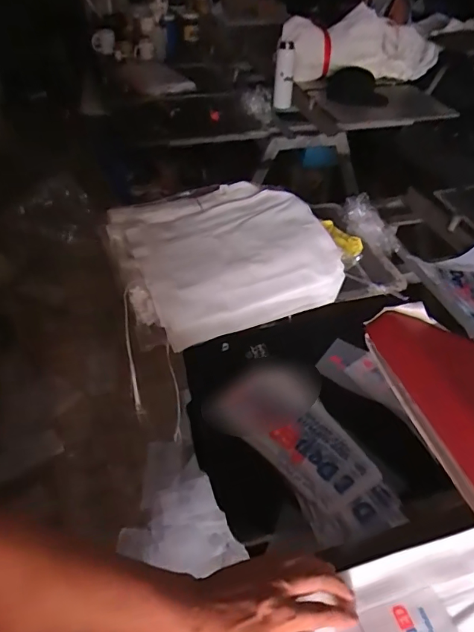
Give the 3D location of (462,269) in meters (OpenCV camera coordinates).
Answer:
(0.590, -0.122, 1.209)

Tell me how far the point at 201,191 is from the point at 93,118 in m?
1.734

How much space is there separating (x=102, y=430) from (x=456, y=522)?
1.371m

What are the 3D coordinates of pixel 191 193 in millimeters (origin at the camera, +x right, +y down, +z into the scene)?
(-121, -326, 1226)

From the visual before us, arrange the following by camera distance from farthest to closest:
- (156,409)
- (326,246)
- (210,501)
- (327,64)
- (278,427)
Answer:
(327,64), (156,409), (210,501), (326,246), (278,427)

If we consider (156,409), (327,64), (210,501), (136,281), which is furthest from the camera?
(327,64)

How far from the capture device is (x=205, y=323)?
0.953 m

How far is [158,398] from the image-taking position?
168.4cm

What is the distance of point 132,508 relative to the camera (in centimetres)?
155.4

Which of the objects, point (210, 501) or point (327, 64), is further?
point (327, 64)

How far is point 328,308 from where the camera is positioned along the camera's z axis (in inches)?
40.09

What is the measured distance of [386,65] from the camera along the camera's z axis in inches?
92.97

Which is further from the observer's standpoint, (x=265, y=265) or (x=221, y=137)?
(x=221, y=137)

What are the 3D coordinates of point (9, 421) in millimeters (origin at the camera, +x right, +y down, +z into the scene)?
(-775, 359, 1575)

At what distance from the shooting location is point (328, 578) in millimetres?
472

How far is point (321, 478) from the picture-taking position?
0.711m

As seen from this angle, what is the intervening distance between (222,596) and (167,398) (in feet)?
4.129

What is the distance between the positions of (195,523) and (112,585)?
1140 mm

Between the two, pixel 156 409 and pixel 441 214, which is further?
pixel 156 409

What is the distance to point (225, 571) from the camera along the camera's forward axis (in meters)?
0.484

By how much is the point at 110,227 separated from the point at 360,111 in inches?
61.85

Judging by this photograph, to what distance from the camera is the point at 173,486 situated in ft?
5.248

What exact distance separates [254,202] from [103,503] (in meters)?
1.110
